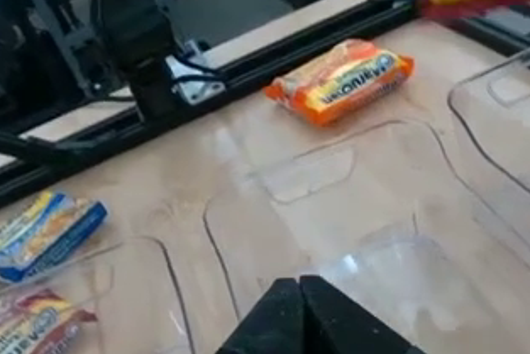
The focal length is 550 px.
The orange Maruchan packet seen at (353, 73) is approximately 12.4 centimetres in width.
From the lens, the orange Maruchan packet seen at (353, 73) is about 59.0 centimetres away.
